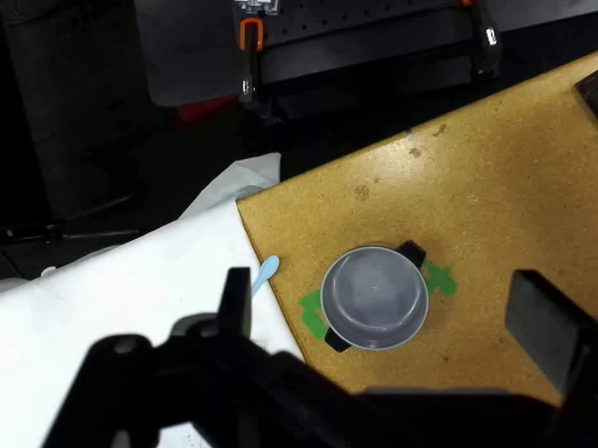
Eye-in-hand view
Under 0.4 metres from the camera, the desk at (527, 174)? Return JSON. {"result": false}
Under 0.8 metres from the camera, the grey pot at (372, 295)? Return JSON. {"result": true}
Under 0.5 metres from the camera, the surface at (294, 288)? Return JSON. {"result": false}
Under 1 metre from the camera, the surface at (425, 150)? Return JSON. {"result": true}
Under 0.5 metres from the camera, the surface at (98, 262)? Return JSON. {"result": false}
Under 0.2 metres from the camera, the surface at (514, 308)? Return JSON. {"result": true}
